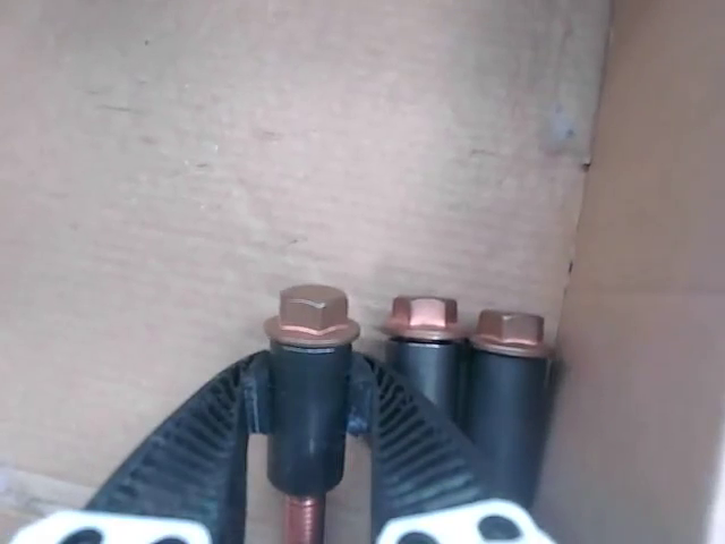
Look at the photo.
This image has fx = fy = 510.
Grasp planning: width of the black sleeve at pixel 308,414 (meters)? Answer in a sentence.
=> For the black sleeve at pixel 308,414, the width is 0.018 meters.
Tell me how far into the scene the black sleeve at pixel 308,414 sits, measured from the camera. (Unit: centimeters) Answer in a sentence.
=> The depth of the black sleeve at pixel 308,414 is 11.4 centimeters.
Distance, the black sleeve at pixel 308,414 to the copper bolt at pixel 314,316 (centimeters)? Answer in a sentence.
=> The distance separating the black sleeve at pixel 308,414 and the copper bolt at pixel 314,316 is roughly 2.2 centimeters.
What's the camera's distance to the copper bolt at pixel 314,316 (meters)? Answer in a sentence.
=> The copper bolt at pixel 314,316 appears at a camera distance of 0.112 meters.
